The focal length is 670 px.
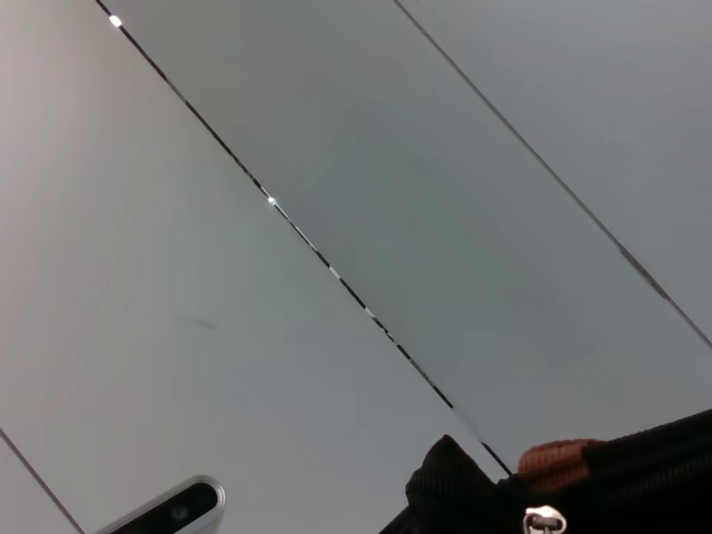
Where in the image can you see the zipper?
[543, 520]

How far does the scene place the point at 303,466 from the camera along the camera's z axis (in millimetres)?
781

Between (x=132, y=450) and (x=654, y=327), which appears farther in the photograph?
(x=132, y=450)

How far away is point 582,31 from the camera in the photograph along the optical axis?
0.427 m

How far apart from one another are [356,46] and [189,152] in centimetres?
34.5

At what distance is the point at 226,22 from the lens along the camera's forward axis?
0.693 metres

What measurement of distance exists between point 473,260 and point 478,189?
8.7 centimetres

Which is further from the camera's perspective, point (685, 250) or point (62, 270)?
point (62, 270)

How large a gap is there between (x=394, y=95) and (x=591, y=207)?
192 mm

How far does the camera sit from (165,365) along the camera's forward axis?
2.533 ft

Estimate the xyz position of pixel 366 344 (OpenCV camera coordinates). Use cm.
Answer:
(0.4, 9.4, 84.1)

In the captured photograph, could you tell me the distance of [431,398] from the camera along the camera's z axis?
0.843 metres

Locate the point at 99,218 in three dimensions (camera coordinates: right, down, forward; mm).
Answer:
(-310, -59, 796)

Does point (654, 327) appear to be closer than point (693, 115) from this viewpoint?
No

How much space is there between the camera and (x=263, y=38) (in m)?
0.665

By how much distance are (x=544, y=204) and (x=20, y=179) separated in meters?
0.596

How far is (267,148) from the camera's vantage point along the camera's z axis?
0.783m

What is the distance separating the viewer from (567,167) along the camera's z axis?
0.498 metres
